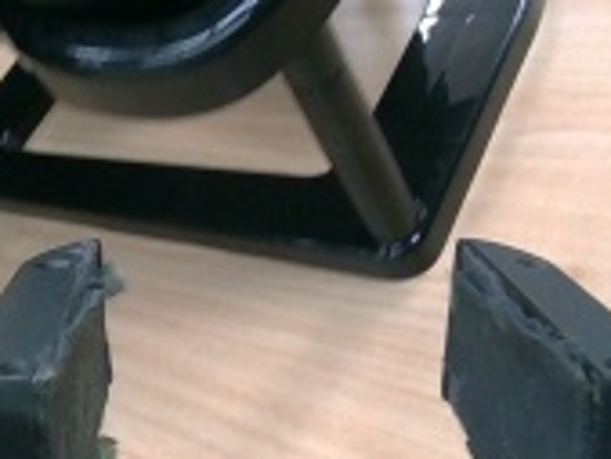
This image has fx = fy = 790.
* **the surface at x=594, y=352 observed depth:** 3.0 in
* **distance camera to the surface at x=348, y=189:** 8.8 in
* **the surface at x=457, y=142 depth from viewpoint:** 10.0 in
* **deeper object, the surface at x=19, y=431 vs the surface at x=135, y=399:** the surface at x=135, y=399
